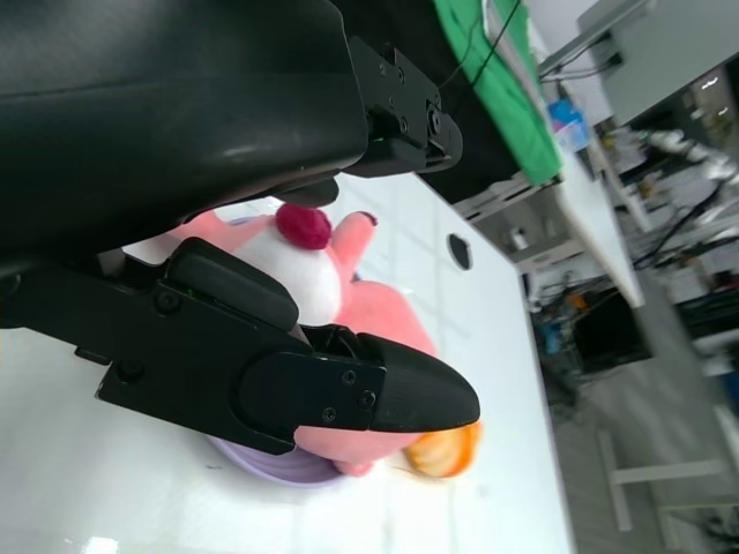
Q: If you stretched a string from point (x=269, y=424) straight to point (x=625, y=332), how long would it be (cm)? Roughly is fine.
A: Roughly 303 cm.
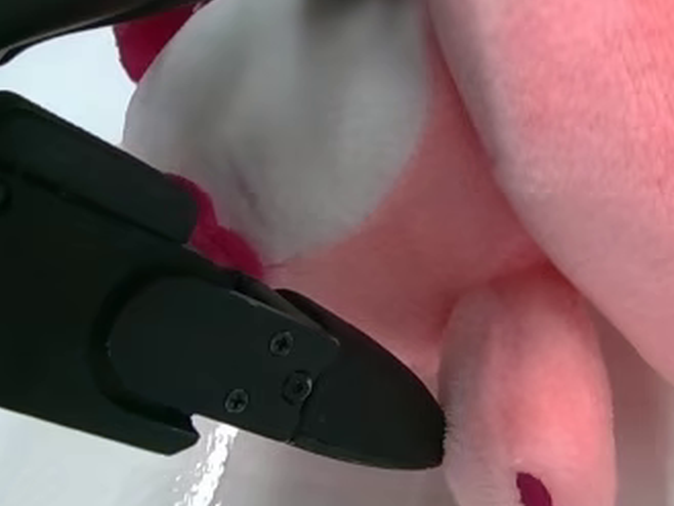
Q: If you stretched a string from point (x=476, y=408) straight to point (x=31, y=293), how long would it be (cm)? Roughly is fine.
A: Roughly 6 cm.
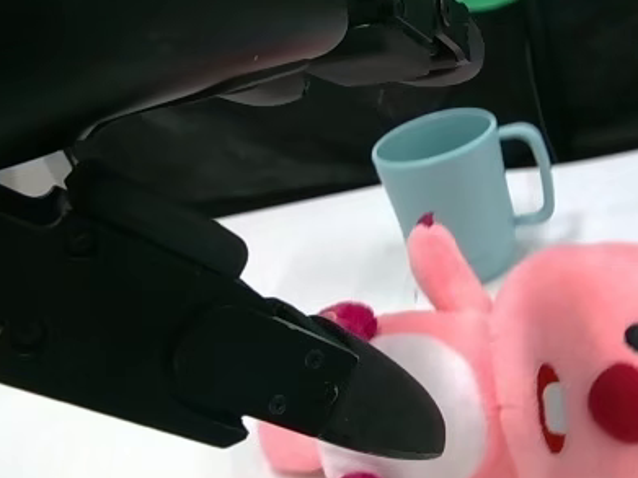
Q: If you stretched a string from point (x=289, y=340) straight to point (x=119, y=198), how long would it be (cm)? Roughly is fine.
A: Roughly 3 cm.
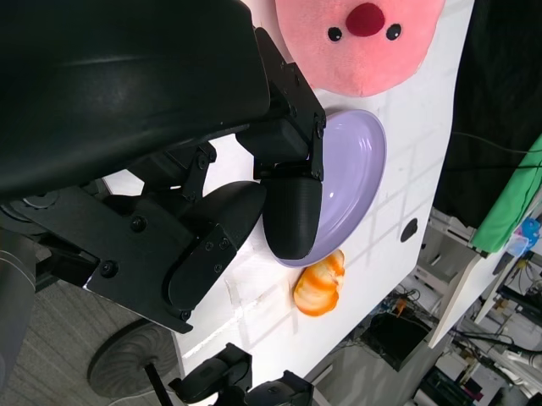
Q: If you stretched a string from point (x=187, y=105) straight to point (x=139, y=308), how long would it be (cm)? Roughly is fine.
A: Roughly 5 cm.
